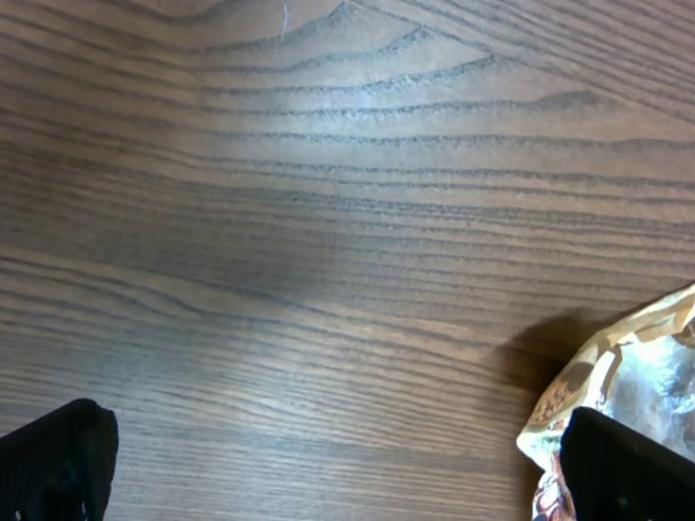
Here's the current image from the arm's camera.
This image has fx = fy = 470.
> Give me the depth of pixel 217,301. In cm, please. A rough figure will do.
Approximately 20 cm
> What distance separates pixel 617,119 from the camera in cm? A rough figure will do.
Approximately 21 cm
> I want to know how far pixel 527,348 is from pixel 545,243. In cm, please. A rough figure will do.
Approximately 5 cm
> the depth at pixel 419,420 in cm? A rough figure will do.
Approximately 24 cm
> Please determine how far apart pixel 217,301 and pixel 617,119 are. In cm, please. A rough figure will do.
Approximately 19 cm
